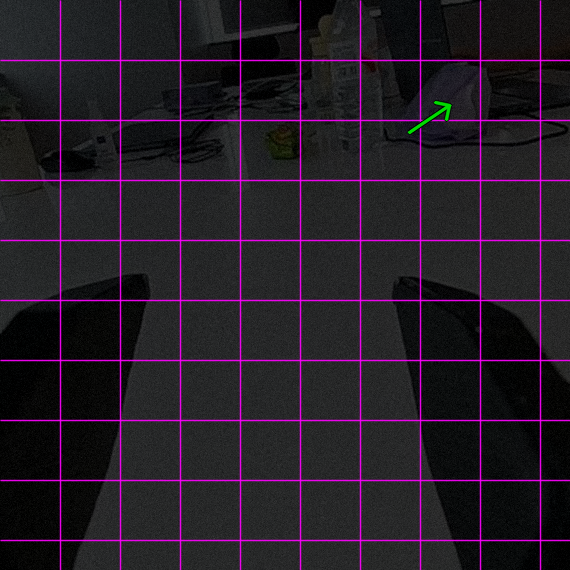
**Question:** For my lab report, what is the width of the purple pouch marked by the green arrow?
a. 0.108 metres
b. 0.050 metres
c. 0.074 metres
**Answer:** a.

